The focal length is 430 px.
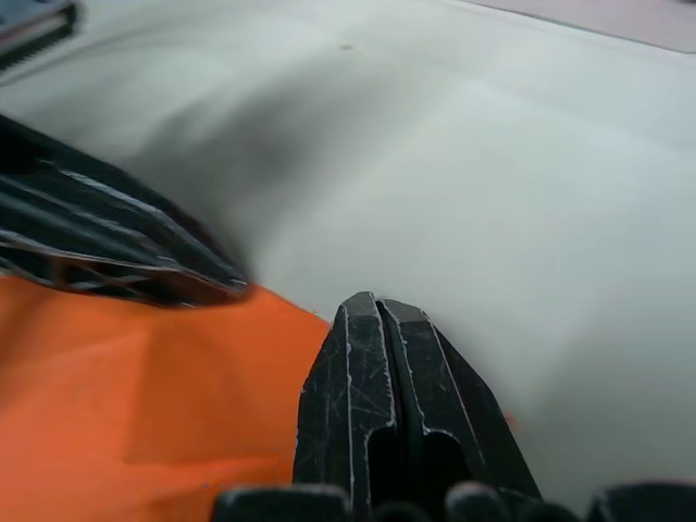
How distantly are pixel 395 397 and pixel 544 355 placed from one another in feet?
0.148

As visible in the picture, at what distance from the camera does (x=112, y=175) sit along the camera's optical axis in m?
0.098

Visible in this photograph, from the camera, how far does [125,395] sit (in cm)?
9.6

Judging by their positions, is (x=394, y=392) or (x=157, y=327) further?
(x=157, y=327)

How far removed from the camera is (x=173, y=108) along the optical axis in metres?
0.166

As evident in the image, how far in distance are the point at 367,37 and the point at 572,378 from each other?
0.157 meters

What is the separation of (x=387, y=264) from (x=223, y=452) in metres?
0.058

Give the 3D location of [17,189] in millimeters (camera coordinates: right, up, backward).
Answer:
(-73, 15, -92)

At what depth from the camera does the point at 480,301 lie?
10.1cm

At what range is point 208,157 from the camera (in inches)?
5.73

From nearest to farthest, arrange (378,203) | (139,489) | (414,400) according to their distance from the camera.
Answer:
(414,400) → (139,489) → (378,203)

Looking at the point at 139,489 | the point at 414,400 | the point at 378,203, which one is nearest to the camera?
the point at 414,400

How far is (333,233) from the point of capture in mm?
120

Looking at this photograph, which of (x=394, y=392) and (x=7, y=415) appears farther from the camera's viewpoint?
(x=7, y=415)

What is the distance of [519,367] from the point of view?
91mm

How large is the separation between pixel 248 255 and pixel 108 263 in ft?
0.115

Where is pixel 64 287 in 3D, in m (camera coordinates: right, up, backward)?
(-0.070, -0.007, -0.104)

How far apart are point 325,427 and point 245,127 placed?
0.400 ft

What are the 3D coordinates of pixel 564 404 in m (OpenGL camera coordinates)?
(0.044, -0.030, -0.085)

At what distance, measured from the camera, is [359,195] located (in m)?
0.127

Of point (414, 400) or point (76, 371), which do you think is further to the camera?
point (76, 371)

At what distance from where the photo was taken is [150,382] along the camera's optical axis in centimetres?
9.7

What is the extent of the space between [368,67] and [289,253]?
3.66 inches
